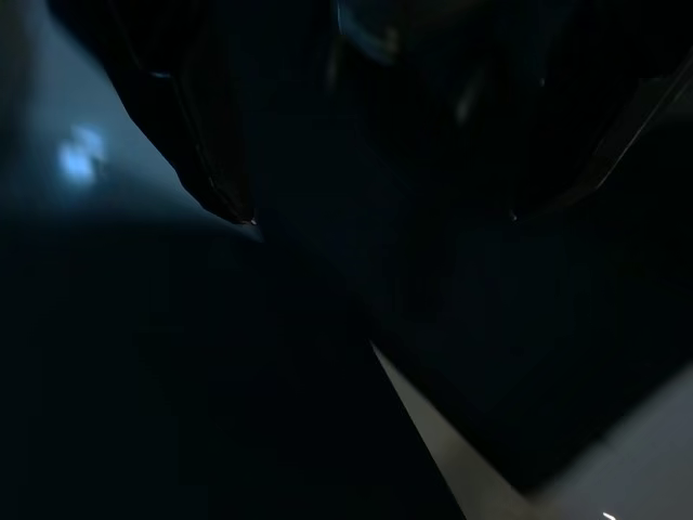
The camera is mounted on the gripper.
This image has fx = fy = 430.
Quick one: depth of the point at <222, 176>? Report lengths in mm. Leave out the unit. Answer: 90
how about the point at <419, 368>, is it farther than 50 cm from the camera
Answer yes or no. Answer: yes
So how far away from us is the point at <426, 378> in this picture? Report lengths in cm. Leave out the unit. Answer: 84.6
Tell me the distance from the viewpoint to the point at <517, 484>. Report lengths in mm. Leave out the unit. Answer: 948
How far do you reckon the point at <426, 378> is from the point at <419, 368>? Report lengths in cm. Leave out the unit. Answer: 2.6
